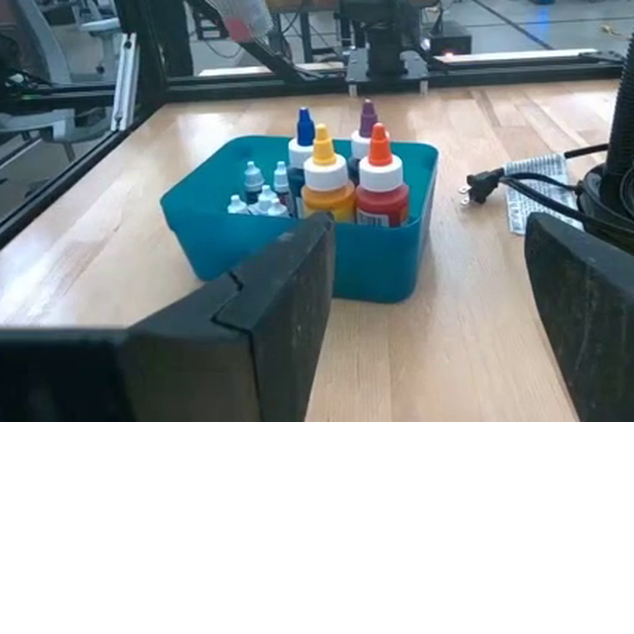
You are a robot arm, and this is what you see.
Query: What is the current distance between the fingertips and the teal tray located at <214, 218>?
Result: about 23.7 centimetres
